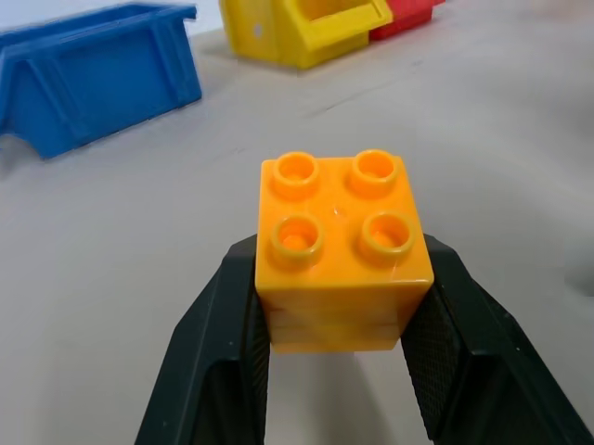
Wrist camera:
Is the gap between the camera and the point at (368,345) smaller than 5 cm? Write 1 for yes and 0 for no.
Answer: 0
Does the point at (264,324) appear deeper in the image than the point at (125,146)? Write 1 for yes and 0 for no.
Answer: 0
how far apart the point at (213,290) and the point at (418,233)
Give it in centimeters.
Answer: ~4.1 cm
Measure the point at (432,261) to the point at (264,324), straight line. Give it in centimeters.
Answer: Best guess: 3.6 cm.
